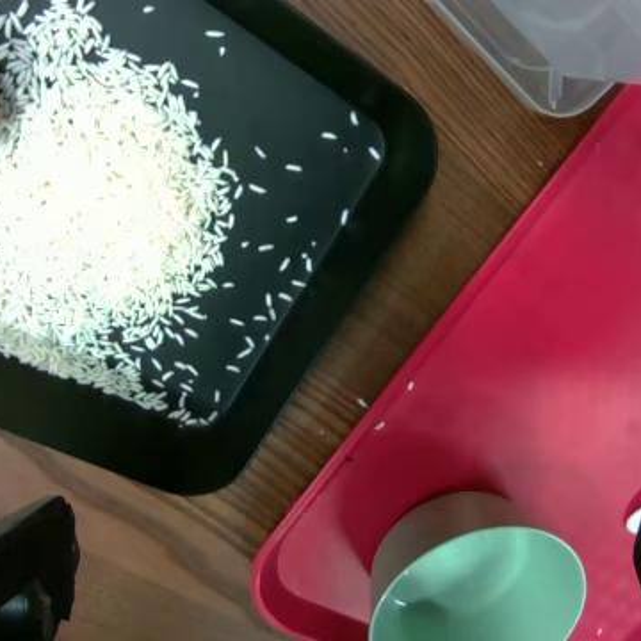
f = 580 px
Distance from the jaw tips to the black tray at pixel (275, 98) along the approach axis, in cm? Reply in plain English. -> The approach depth from the fingertips to the black tray at pixel (275, 98) is about 18 centimeters.
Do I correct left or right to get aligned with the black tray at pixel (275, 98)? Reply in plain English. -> Relative to the end effector, the black tray at pixel (275, 98) falls on the left.
